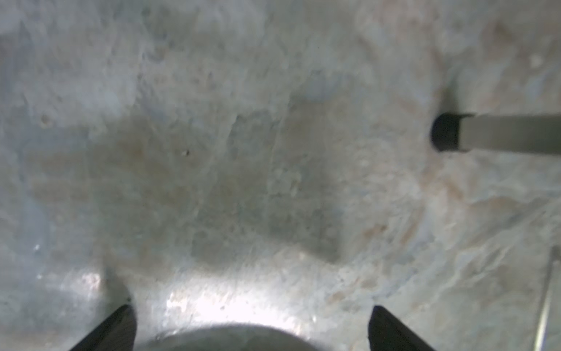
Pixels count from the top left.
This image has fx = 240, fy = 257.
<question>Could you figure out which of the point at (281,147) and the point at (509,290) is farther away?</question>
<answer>point at (509,290)</answer>
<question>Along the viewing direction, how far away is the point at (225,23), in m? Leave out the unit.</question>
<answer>0.082</answer>
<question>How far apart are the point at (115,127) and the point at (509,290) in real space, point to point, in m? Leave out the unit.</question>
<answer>0.215</answer>
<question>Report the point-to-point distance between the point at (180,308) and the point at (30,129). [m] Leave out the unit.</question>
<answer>0.080</answer>
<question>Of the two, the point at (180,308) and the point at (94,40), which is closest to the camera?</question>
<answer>point at (94,40)</answer>
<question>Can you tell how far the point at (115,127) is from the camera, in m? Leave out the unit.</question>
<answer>0.077</answer>
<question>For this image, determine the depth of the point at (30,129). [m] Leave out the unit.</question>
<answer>0.069</answer>
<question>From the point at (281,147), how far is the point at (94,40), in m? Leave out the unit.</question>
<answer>0.071</answer>
